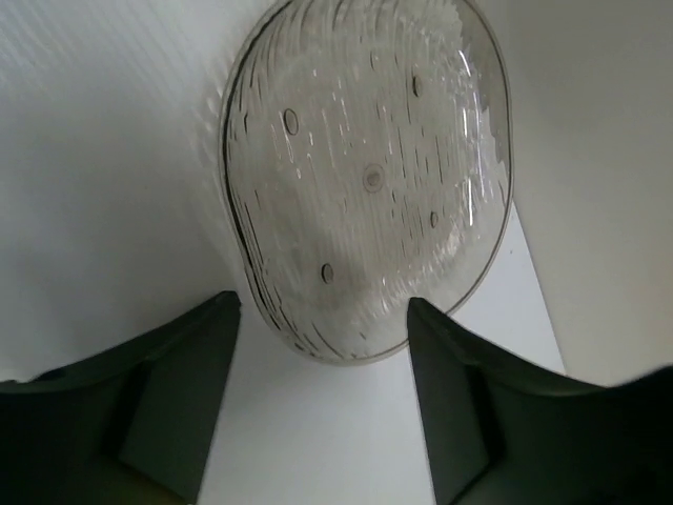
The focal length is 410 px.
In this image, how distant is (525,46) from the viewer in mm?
179

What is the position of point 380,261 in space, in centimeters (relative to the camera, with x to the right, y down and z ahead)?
(1.8, 0.2, 17.3)

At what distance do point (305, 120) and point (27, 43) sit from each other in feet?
0.249

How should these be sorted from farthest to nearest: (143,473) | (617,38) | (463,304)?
(463,304) → (617,38) → (143,473)

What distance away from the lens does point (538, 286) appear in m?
0.276

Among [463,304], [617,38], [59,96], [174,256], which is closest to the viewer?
[59,96]

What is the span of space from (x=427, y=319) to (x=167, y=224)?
8.3cm

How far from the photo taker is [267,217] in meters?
0.140

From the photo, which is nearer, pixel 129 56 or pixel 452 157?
pixel 129 56

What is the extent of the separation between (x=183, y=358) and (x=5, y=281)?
0.188 ft

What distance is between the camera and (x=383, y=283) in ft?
0.582

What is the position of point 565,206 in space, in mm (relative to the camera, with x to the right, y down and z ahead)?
(126, -27, 227)

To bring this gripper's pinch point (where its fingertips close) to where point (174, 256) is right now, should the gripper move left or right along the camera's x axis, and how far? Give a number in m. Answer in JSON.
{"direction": "left", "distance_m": 0.045}

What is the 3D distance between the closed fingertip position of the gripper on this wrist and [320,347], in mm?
29

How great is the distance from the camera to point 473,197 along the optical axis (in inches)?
7.81

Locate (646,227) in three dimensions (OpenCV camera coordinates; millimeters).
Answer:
(151, -14, 200)

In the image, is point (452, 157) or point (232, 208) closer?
point (232, 208)

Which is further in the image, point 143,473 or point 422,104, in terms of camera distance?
point 422,104

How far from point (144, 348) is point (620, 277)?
0.251 meters

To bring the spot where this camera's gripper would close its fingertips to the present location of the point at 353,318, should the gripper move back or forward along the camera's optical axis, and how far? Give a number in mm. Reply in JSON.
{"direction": "forward", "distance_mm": 23}

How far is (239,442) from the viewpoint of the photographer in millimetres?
159

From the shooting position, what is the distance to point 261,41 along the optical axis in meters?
0.126

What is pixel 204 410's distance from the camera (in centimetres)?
10.4

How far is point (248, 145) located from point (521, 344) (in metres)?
0.231

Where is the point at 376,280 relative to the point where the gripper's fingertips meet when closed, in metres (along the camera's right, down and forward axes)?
(0.023, -0.007, 0.025)

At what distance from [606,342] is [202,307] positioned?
0.929 feet

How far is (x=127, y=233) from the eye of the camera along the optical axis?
0.122 meters
